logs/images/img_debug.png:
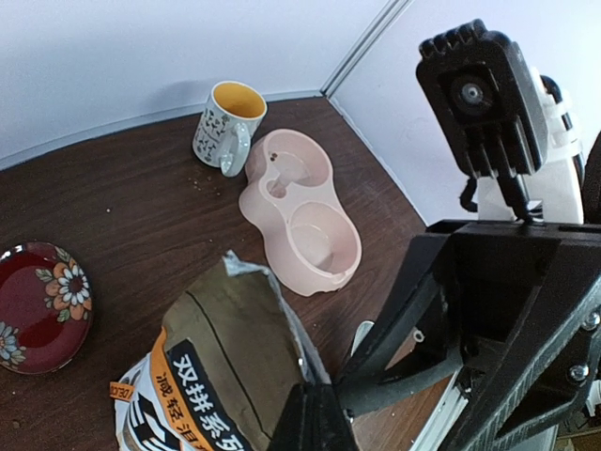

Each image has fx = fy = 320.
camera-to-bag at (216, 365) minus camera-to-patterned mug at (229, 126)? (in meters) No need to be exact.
roughly -0.31 metres

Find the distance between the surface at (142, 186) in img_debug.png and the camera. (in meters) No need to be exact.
roughly 0.42 metres

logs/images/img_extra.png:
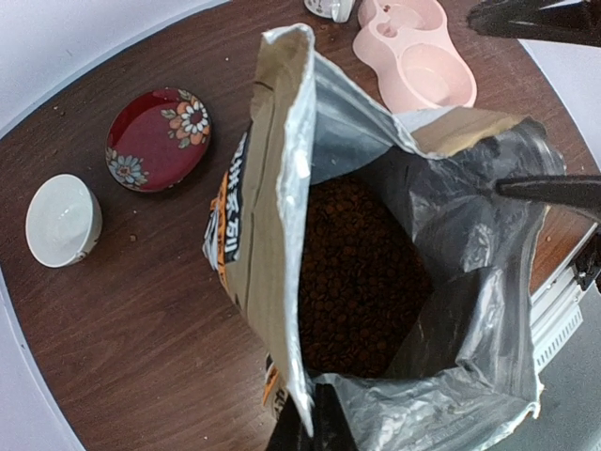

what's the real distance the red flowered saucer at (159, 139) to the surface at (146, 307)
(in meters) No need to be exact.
roughly 0.23 metres

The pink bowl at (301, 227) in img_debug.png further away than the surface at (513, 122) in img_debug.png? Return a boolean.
true

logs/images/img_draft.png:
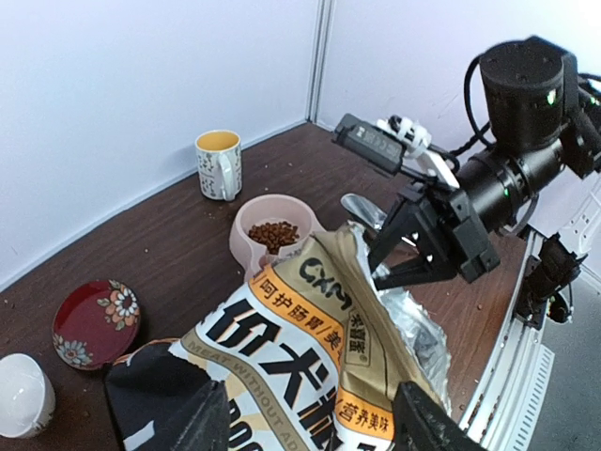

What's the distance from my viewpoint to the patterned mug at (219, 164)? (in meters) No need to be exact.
roughly 0.55 metres

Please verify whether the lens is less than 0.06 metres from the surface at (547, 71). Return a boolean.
false

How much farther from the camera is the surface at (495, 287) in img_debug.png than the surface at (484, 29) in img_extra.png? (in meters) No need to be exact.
0.03 metres

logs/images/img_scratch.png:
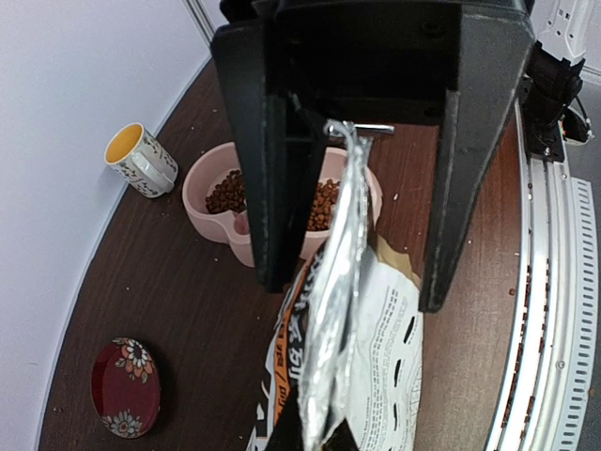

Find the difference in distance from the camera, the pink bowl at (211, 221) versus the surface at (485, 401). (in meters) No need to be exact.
roughly 0.13 metres

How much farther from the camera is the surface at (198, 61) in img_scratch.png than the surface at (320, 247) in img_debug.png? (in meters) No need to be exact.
0.19 metres

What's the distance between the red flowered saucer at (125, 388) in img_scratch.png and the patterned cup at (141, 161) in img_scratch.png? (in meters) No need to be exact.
roughly 0.36 metres

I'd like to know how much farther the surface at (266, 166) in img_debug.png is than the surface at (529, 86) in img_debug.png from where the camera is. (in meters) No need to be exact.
roughly 0.41 metres

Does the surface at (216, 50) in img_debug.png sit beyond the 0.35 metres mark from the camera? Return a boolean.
true

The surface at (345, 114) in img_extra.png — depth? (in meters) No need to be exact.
roughly 0.11 metres

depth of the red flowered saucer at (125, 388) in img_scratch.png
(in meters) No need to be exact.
roughly 0.39 metres

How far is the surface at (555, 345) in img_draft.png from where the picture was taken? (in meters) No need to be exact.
roughly 0.45 metres

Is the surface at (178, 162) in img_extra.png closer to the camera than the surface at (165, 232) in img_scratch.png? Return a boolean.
true

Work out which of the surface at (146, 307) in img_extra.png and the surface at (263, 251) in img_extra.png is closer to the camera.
the surface at (263, 251) in img_extra.png

